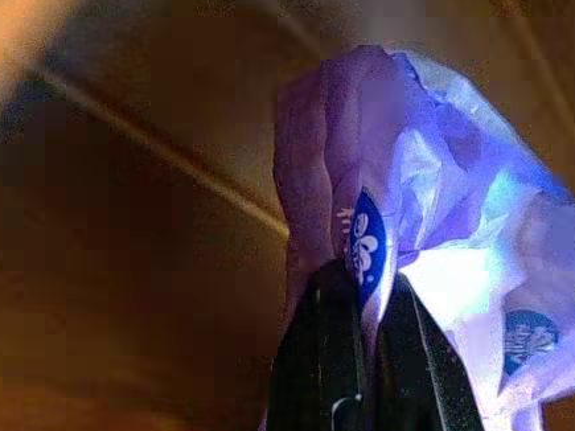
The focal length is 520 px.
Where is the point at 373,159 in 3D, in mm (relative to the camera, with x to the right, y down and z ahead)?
(17, -11, 100)

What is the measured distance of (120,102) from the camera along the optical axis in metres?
0.198

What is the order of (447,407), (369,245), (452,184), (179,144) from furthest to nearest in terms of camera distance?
(179,144), (452,184), (369,245), (447,407)

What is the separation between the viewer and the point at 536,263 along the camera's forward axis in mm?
131

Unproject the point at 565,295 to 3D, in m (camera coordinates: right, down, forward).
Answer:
(0.072, 0.021, 0.128)

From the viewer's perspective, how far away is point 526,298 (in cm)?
13.0

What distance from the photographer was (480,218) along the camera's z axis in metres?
0.122

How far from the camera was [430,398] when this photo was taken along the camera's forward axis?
70mm

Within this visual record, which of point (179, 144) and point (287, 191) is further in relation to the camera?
point (179, 144)

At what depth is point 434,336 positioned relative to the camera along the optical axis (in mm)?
79

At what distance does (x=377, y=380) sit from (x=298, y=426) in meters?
0.016

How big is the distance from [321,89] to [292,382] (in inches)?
2.74

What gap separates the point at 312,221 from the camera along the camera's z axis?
0.110 metres

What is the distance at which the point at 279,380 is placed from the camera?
0.247 feet

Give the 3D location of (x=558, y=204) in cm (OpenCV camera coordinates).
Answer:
(7.3, -0.3, 13.6)

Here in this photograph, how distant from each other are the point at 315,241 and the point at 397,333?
0.033m

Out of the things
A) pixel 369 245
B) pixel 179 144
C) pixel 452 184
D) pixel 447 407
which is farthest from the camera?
pixel 179 144

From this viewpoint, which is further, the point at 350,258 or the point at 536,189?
the point at 536,189

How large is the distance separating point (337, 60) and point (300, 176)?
0.028m

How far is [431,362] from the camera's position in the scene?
75mm

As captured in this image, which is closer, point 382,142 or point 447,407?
point 447,407

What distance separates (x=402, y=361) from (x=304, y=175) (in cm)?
5.2

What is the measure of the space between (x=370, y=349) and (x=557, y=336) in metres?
0.071
